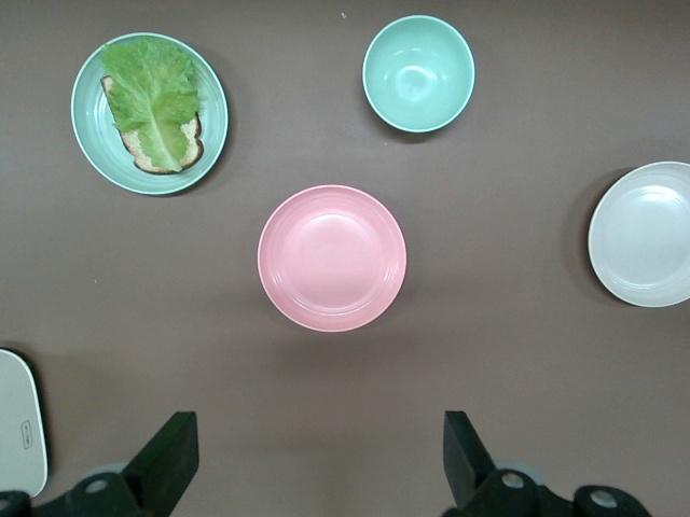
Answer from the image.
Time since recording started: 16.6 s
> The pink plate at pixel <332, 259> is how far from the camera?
58 centimetres
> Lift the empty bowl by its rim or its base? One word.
Rim
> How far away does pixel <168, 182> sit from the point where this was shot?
55 centimetres
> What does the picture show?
A grey-brown table seen from above holds a teal plate with lettuce on bread, a teal bowl, a pink plate, a white dish and part of a white rounded object, with two dark gripper fingers at the bottom edge.
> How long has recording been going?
16.6 seconds
